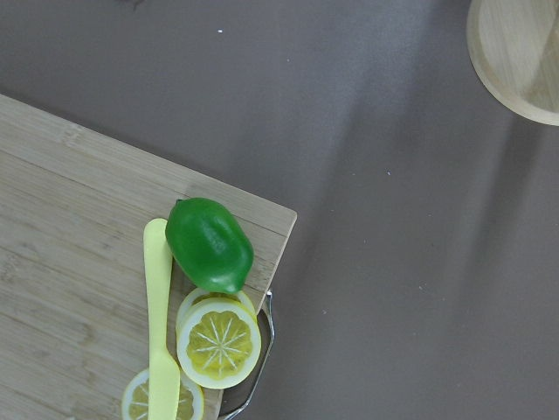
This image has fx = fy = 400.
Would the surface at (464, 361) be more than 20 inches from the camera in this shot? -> No.
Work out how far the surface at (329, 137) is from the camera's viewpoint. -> 12.7 inches.
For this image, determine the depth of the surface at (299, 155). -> 12.7 inches.
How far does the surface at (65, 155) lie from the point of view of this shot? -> 12.4 inches.
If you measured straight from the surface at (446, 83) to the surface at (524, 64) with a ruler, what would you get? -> 2.3 inches.
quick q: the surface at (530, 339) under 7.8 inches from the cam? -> No.
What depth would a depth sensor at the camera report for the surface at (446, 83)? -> 12.8 inches.
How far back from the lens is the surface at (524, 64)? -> 12.4 inches.
